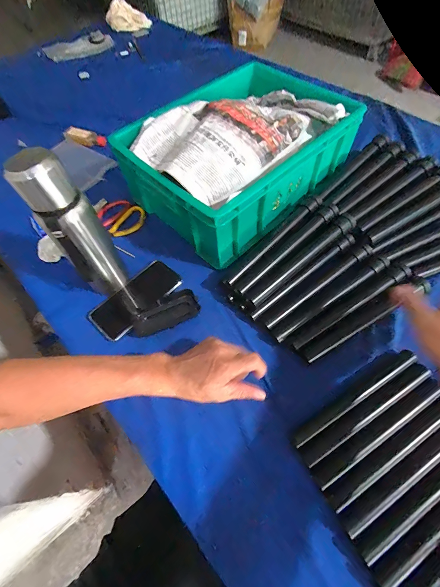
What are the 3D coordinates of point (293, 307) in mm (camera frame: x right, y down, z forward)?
(121, 24, 471)

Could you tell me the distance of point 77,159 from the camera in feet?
2.347

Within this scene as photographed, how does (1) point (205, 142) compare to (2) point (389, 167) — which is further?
(2) point (389, 167)

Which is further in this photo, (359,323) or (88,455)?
(88,455)

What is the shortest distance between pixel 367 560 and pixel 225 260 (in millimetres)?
444

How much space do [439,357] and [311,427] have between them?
0.176 m

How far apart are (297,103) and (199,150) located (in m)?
0.257

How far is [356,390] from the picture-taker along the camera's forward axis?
40.2 cm

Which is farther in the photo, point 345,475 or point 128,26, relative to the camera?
point 128,26

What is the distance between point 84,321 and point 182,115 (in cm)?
43.1

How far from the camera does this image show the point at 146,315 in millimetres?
485

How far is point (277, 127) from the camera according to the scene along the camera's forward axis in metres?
0.528

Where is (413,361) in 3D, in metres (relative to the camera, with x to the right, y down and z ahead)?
(0.282, 0.099, 0.415)

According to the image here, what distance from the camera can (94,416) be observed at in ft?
3.434

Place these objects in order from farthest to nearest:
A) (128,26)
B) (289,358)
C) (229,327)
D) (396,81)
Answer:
(396,81) → (128,26) → (229,327) → (289,358)

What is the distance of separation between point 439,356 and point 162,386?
322mm

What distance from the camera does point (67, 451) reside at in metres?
0.990

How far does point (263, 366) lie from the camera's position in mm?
370

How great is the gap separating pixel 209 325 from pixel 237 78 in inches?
21.57

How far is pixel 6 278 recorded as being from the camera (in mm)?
1140

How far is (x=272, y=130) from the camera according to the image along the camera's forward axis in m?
0.520

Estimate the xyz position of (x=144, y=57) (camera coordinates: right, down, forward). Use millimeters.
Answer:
(-276, -870, 1049)

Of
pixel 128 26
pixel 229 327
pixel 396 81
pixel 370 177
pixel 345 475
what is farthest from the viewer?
pixel 396 81
